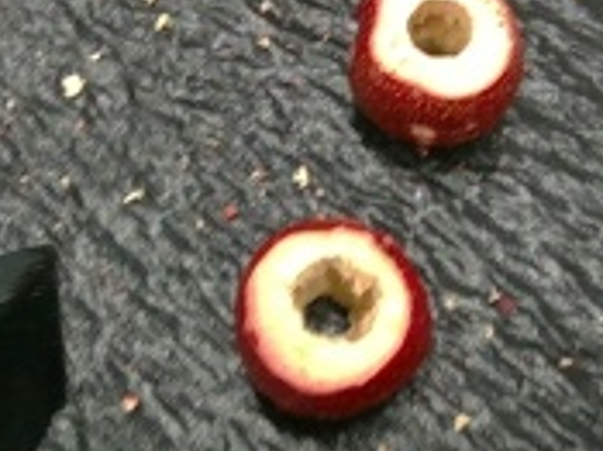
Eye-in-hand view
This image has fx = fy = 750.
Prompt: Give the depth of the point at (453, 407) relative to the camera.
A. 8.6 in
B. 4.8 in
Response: B

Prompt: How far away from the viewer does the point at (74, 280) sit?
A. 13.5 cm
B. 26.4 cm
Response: A

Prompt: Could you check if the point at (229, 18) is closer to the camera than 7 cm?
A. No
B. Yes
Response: A

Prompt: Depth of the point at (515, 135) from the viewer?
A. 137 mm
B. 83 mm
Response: A

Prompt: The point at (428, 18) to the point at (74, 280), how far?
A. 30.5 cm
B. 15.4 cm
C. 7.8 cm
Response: C

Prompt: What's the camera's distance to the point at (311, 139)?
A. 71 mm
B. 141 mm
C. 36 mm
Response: B

